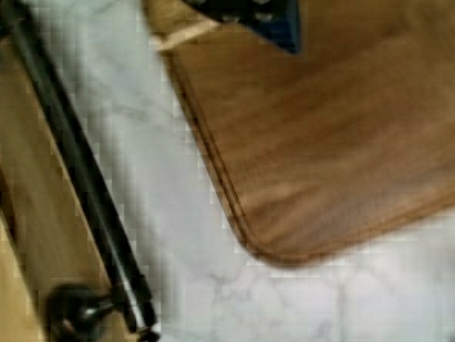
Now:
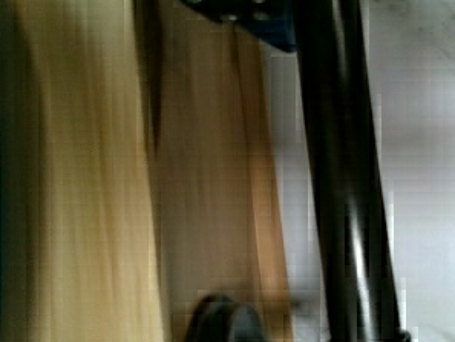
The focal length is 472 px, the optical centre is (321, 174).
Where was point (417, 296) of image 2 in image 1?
[193, 261]
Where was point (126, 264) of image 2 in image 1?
[9, 274]
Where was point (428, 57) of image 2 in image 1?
[165, 139]
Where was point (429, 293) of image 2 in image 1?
[198, 257]
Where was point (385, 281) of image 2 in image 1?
[127, 255]
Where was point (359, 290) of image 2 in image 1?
[116, 262]
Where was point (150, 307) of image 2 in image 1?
[21, 285]
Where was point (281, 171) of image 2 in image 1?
hidden
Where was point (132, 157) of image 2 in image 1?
[1, 238]
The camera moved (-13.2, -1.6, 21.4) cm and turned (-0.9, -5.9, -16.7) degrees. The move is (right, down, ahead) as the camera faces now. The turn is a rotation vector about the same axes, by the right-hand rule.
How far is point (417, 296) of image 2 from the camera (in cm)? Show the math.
Same point in image 1: (193, 261)
Lens distortion: small
Corrected for the turn = (193, 261) rotated by (0.9, 5.9, 16.7) degrees = (226, 219)
Parallax in x = 226 - 417 = -191 px
Pixels from centre = 226 - 321 = -95 px
Depth = (focal length * move right - pixels from centre * move ahead) / parallax = (472 * (-13.2) - (-95) * 21.4) / (-191) = (-6230.4 - (-2033)) / (-191) = -4197.4 / (-191) = 22.0 cm
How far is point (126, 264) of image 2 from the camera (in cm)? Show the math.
Same point in image 1: (9, 274)
Lens distortion: small
Corrected for the turn = (9, 274) rotated by (0.9, 5.9, 16.7) degrees = (61, 179)
Parallax in y = 179 - 264 = -85 px
Pixels from centre = 179 - 174 = 5 px
Depth = (focal length * move down - pixels from centre * move ahead) / parallax = (472 * (-1.6) - 5 * 21.4) / (-85) = (-755.2 - 107) / (-85) = -862.2 / (-85) = 10.1 cm
